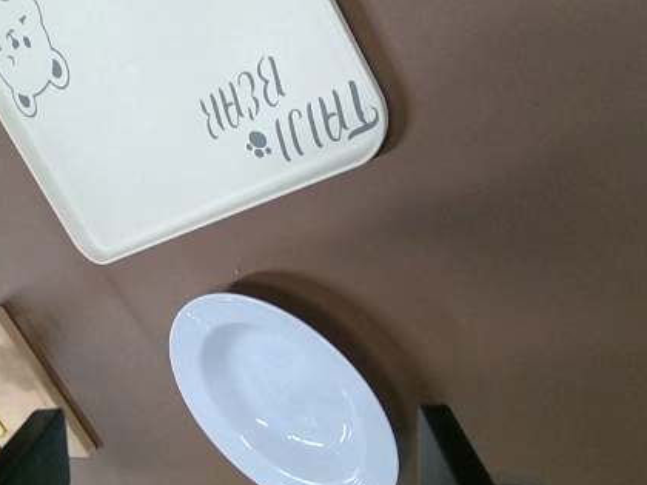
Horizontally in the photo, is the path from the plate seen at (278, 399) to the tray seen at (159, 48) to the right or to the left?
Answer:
left
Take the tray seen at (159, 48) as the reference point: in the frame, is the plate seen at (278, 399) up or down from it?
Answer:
down
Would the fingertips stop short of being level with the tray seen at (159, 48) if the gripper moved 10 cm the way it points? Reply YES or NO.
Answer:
YES
